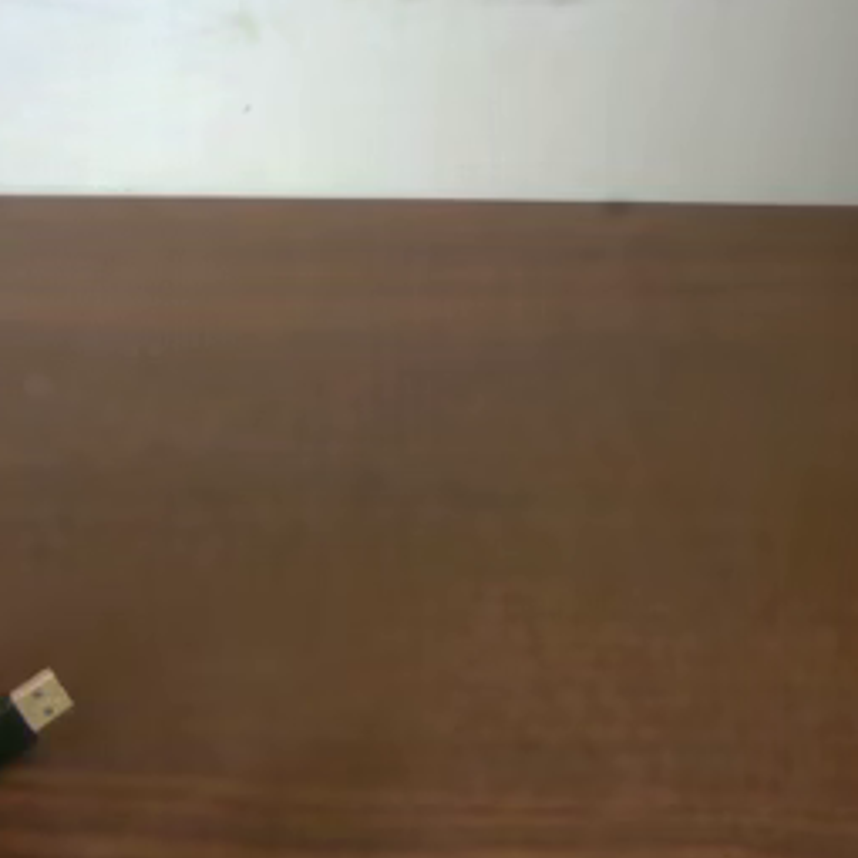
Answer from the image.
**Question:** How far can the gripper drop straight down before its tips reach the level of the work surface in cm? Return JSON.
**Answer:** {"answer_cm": 17.3}

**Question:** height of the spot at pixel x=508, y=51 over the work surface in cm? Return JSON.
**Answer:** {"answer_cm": 8.8}

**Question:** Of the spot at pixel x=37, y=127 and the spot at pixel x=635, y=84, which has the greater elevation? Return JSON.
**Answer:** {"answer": "spot at pixel x=635, y=84"}

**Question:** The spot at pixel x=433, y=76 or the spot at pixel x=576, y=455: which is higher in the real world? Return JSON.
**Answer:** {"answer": "spot at pixel x=433, y=76"}

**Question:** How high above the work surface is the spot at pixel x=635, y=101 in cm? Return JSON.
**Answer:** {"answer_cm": 6.1}

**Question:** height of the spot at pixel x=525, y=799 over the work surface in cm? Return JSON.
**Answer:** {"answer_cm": 0.0}

